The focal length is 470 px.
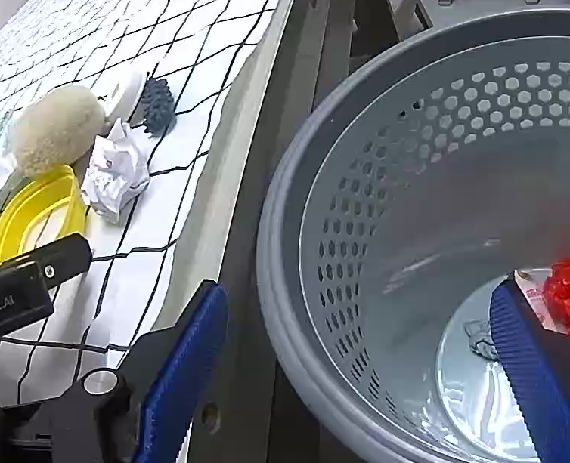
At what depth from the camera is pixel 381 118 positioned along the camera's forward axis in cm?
26.4

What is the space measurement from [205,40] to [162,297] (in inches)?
7.87

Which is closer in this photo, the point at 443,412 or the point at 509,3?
the point at 443,412

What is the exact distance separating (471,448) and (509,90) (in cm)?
28.7

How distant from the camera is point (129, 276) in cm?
19.4

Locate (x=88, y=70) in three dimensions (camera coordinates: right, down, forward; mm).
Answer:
(-181, -137, 374)

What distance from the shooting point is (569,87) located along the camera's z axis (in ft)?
0.805

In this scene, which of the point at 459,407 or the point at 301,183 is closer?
the point at 301,183

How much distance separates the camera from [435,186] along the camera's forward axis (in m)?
0.312

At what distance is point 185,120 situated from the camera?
0.251m

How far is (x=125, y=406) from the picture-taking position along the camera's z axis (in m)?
0.079

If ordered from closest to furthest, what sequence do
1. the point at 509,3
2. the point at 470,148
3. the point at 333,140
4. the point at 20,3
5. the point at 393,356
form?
the point at 333,140 → the point at 470,148 → the point at 393,356 → the point at 509,3 → the point at 20,3

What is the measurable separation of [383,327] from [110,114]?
23.2 centimetres

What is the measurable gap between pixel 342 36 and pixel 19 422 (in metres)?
0.511

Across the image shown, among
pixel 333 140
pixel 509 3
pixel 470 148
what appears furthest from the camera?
pixel 509 3

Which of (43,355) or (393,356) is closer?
(43,355)

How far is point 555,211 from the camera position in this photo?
1.062 ft

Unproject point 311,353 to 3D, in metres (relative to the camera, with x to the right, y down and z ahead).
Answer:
(0.009, 0.045, 0.169)

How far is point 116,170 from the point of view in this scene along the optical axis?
212 mm

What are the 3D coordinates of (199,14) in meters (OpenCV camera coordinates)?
(-0.073, -0.168, 0.336)

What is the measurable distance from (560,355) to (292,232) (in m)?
0.149

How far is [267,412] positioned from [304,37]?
253 mm

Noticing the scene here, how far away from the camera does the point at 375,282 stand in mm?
301
